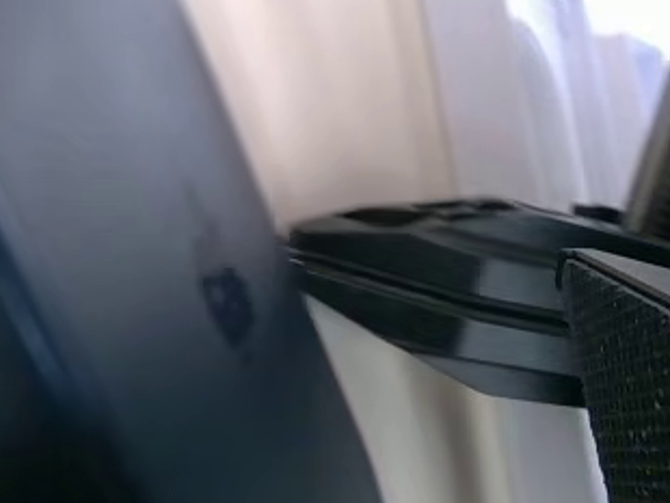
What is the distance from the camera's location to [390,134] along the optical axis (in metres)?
0.201

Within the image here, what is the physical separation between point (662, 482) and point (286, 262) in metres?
0.060

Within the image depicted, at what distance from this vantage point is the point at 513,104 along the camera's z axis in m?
0.223

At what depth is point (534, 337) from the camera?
13.4 cm

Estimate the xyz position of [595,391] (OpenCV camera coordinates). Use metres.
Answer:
(0.029, 0.016, 0.098)

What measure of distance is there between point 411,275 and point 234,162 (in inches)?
1.40

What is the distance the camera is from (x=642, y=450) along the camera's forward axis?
0.083 metres

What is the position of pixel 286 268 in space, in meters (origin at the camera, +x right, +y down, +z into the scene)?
(-0.007, 0.002, 0.121)

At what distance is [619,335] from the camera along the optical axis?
91 millimetres

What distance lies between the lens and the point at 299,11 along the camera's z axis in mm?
169

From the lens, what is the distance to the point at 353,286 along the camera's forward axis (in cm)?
13.4

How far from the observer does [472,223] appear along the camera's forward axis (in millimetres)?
137

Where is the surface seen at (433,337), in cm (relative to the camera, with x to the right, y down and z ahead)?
(1.5, 1.3, 13.3)

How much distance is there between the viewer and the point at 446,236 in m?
0.133
